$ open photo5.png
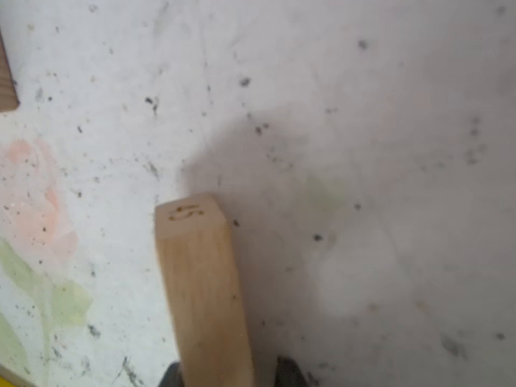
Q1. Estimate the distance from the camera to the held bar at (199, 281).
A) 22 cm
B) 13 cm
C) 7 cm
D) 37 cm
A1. C

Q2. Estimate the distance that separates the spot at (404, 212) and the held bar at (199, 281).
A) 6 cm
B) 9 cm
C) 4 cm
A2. C

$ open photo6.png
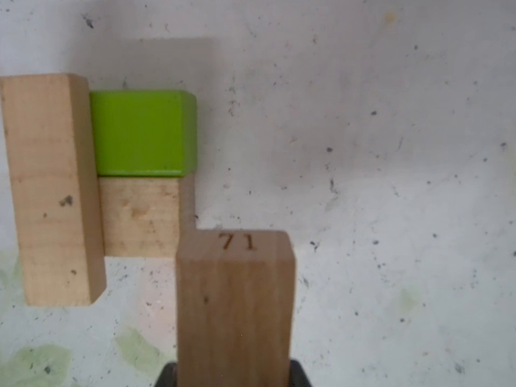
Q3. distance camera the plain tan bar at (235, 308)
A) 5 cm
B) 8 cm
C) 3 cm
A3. B

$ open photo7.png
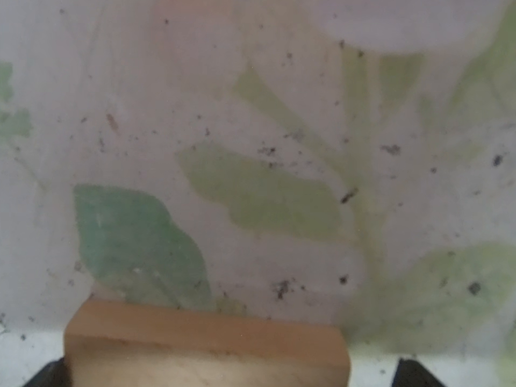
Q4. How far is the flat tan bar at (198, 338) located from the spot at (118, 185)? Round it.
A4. 4 cm

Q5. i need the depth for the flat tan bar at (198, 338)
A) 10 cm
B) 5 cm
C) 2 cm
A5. A

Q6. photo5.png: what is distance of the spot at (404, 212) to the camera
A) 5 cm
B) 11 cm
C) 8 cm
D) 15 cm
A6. C

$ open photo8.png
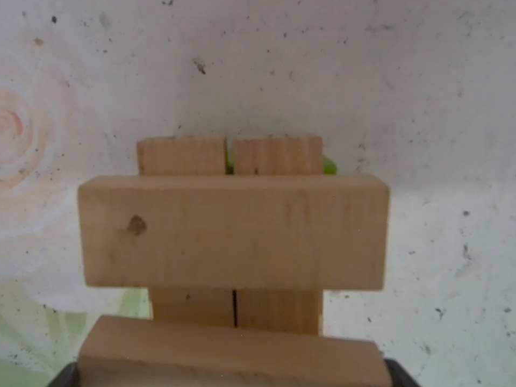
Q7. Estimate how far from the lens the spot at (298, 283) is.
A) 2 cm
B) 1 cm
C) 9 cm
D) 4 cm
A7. C

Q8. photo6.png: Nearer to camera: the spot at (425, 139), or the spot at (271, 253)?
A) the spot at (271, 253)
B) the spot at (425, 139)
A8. A

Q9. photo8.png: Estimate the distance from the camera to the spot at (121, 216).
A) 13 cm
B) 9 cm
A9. B

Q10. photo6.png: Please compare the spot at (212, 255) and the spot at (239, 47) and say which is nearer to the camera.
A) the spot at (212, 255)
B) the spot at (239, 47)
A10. A

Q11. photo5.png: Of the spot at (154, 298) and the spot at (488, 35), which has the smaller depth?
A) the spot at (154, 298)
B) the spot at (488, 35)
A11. B

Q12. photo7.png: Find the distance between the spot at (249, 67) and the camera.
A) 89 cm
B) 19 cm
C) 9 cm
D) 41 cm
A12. C

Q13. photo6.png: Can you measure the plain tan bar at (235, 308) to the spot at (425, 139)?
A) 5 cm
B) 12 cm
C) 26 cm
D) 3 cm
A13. B

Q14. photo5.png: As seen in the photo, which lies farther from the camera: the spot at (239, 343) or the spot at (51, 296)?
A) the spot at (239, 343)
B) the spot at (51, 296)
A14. B

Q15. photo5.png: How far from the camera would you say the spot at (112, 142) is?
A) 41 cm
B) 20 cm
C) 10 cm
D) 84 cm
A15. C

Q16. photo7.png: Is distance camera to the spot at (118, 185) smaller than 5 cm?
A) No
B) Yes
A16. A

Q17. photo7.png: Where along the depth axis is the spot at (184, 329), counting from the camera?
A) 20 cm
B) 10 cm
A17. B

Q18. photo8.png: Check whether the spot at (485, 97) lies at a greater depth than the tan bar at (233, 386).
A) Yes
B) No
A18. A

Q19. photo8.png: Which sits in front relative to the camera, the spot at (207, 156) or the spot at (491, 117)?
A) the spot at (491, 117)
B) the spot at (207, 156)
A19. B

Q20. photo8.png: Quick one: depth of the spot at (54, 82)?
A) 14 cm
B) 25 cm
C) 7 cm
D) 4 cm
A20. A

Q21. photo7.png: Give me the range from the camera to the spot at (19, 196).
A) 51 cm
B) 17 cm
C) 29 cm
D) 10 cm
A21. D

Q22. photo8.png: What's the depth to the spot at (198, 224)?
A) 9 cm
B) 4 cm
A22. A

